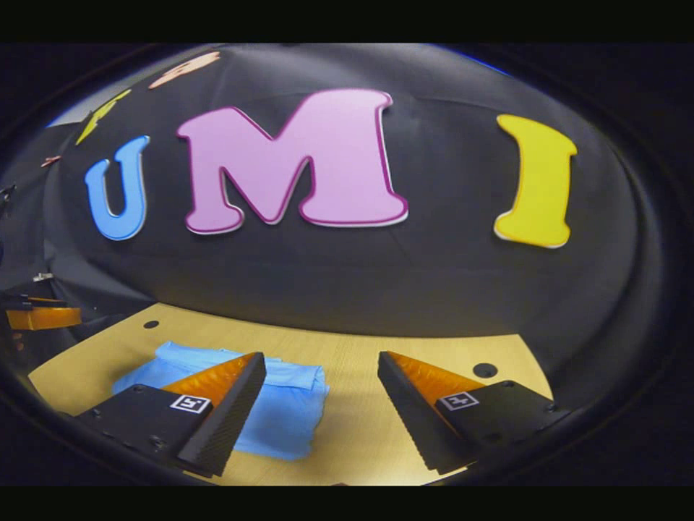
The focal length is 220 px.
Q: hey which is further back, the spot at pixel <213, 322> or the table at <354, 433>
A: the spot at pixel <213, 322>
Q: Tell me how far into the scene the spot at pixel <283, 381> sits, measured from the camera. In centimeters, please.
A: 31.2 centimeters
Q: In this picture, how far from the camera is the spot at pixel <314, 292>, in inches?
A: 16.1 inches
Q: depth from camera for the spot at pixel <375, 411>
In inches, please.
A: 10.7 inches
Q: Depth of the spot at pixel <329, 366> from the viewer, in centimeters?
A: 39.0 centimeters
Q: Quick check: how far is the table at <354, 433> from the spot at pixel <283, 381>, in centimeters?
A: 16.7 centimeters
